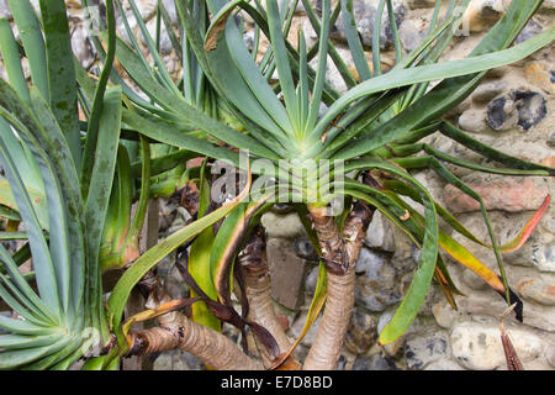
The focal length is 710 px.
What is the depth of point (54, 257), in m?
0.785
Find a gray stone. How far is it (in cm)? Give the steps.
Position in the image: (490, 346)
Edge pixels: (452, 345), (543, 346)
Apparent span = √((543 − 452)² + (346 − 345)²) = 91 px
Actual span ≈ 14.1 cm
Distance = focal length × actual span ÷ apparent span = 710 × 14.1 ÷ 91 = 110.0 cm
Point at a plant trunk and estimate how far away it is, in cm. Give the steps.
Position in the image: (337, 283)
Edge pixels: (324, 369), (355, 203)
Apparent span = √((355 − 324)² + (369 − 203)²) = 169 px
Actual span ≈ 22.0 cm
Distance = focal length × actual span ÷ apparent span = 710 × 22.0 ÷ 169 = 92.4 cm
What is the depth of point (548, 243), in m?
1.041
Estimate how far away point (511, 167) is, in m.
0.943
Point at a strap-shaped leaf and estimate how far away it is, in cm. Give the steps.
Position in the image: (424, 258)
Edge pixels: (397, 167), (410, 325)
Apparent span = √((410 − 397)² + (325 − 167)²) = 159 px
Actual span ≈ 17.7 cm
Distance = focal length × actual span ÷ apparent span = 710 × 17.7 ÷ 159 = 79.0 cm
